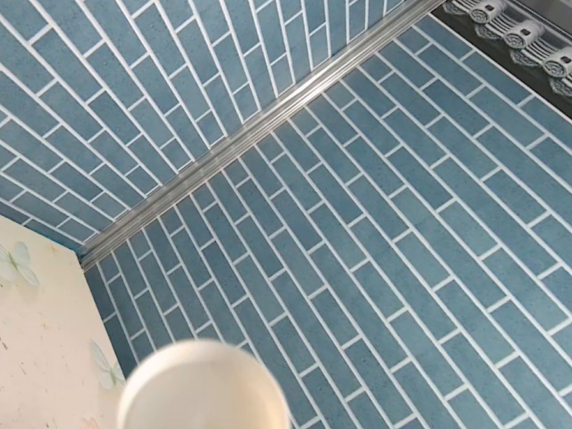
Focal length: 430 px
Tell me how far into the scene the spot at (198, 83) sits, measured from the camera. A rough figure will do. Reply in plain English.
Approximately 70cm.
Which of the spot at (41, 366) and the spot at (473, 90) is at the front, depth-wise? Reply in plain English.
The spot at (41, 366) is closer to the camera.
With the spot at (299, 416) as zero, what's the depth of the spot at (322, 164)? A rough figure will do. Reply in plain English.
Looks like 13cm.
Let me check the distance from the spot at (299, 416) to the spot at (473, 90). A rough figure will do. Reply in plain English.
It comes to 59cm.
